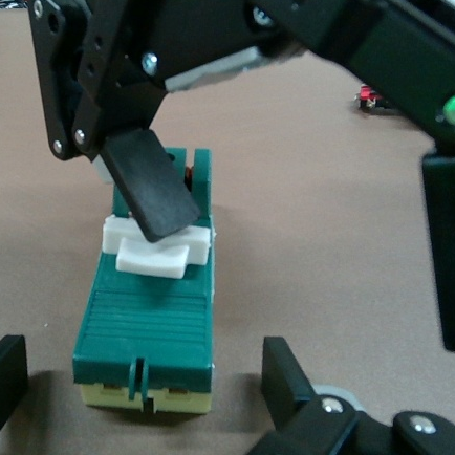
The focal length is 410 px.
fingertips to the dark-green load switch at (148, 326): Right by 0 cm, up by 3 cm, back by 3 cm.
